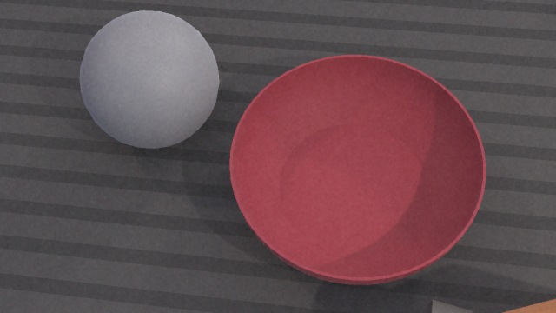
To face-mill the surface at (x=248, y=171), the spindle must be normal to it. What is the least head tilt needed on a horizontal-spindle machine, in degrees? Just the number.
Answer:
37
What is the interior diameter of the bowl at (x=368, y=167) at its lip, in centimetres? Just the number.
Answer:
9
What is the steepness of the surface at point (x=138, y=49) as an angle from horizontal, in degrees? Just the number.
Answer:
10
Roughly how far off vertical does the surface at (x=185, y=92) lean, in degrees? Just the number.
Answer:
28
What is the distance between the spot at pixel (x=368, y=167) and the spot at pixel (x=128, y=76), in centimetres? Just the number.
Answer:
11
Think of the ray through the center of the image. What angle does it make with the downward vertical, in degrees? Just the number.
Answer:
29
